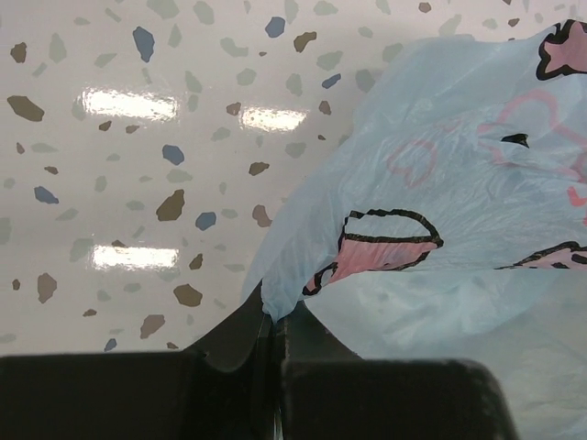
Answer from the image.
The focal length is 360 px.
**I want to know how far the surface at (415, 15) is from the surface at (412, 337). Give it in centimetres.**
26.6 cm.

**closest to cam between the surface at (412, 337) and the surface at (415, 15)?**
The surface at (415, 15).

**From the camera, how far is the surface at (207, 111)? Give it in centimetres.**
24.8 cm.

**How far is the surface at (169, 78) from me, looking through this camera? Give it in centimetres.**
23.9 cm.

